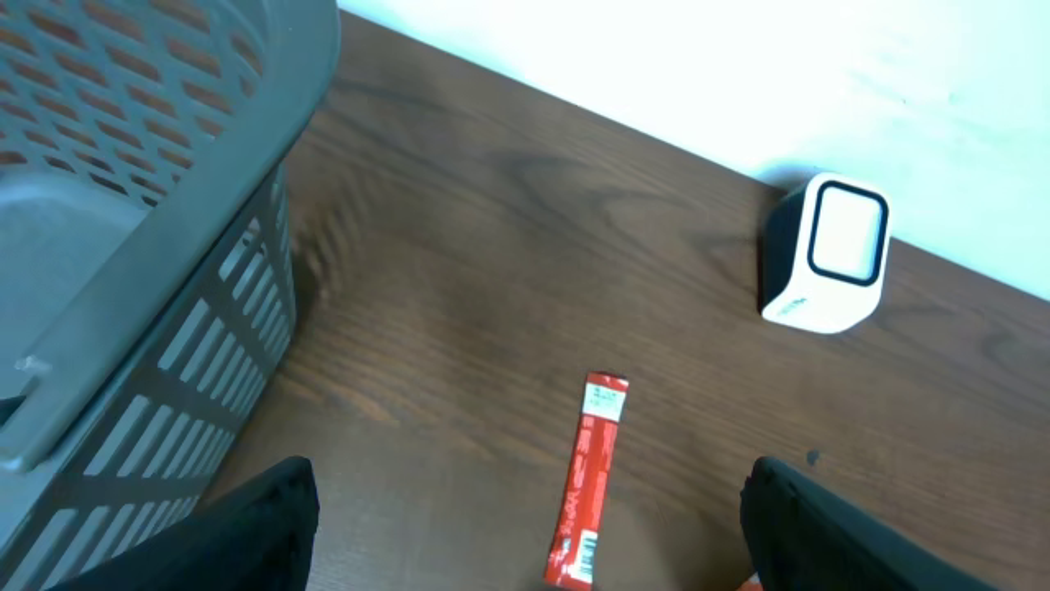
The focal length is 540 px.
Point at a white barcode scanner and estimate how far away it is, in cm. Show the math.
Location: (826, 238)
Opposite edges: (813, 330), (834, 175)
Size in the image = sqrt((834 - 813)**2 + (330 - 175)**2) = 156 px
Physical size ~ 13.9 cm
Distance = focal length * physical size / size in the image = 540 * 13.9 / 156 = 48.1 cm
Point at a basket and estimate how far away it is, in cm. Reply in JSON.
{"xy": [161, 92], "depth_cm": 24.8}
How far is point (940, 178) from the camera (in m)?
0.50
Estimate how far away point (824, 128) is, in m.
0.49
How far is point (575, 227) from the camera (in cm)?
48.5
